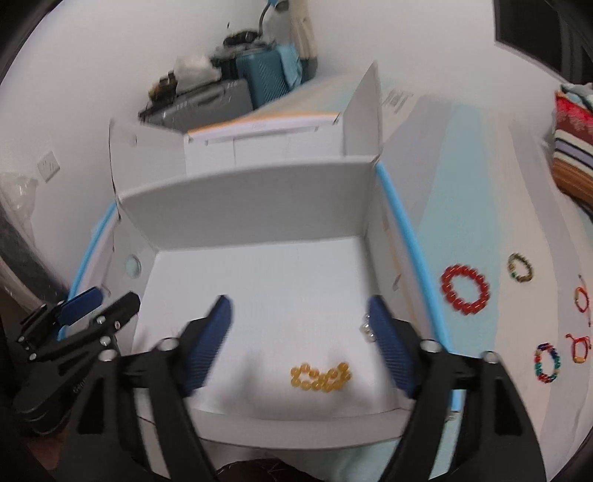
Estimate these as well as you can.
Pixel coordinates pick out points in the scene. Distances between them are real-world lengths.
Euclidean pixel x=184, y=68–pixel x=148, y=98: 8.6 inches
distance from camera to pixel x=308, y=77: 42.8 inches
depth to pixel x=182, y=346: 2.8 inches
